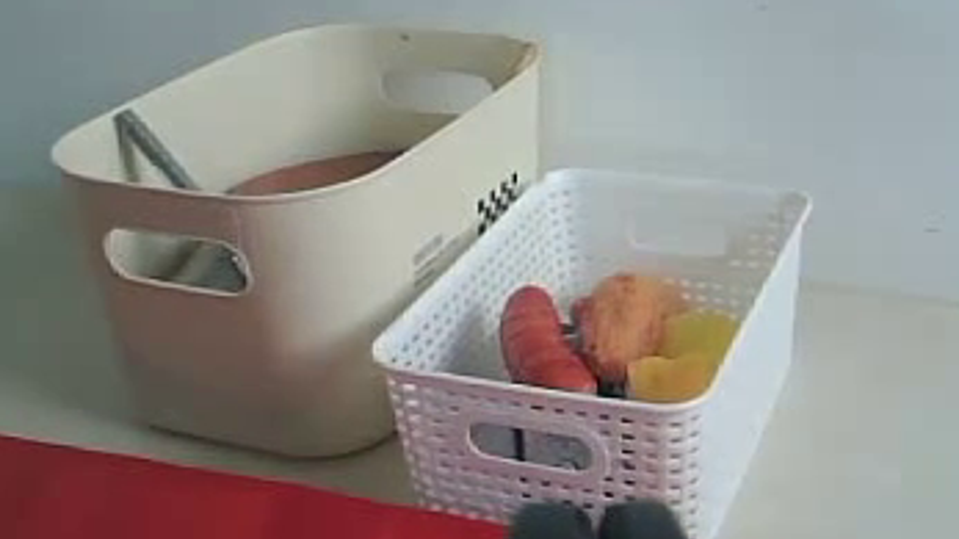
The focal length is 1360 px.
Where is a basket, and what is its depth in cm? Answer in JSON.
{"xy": [250, 305], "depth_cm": 60.8}
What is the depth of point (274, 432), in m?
0.65
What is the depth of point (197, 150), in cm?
74.7
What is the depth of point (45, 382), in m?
0.75
